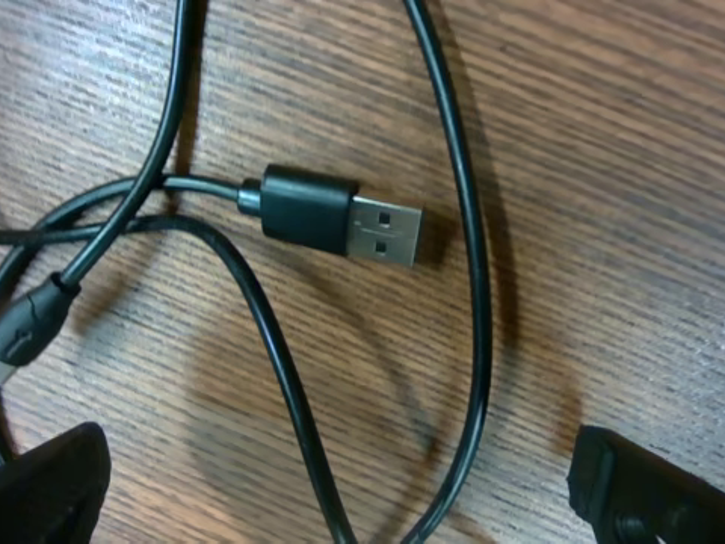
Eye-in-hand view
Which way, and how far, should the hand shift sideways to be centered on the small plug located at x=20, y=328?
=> left: 2.6 inches
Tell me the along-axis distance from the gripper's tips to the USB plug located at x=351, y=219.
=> around 0.5 inches
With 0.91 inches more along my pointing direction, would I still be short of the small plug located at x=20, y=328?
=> no
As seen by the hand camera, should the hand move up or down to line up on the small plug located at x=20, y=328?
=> up
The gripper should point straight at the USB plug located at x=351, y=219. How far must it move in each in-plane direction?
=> right: 0.0 inches, up: 1.7 inches
